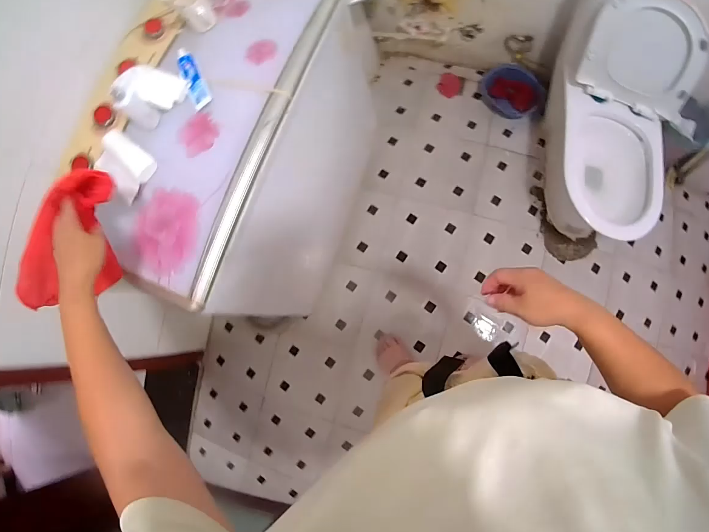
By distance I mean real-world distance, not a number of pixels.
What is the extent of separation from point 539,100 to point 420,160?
56.1 cm

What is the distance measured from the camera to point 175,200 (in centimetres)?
62.1

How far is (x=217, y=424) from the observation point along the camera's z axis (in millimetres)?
1391

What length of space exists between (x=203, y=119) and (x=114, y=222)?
0.911 ft

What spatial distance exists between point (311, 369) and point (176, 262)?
2.815ft

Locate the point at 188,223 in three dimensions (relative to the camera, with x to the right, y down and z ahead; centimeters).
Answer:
(-29.6, -7.6, 61.8)

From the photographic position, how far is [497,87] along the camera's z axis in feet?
4.29

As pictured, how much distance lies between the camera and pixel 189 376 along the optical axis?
142.8 cm

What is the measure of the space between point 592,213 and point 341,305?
92.3 cm

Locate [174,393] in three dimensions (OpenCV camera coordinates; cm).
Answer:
(-79.3, 56.1, 143.6)

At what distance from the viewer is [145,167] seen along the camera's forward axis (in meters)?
0.62

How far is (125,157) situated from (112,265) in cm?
22.5

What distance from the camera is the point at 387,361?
1.28 meters

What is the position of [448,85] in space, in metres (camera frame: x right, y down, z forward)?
(0.384, -0.743, 1.374)

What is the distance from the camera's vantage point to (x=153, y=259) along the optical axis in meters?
0.61

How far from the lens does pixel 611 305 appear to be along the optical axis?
3.754ft

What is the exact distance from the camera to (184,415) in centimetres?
141.9
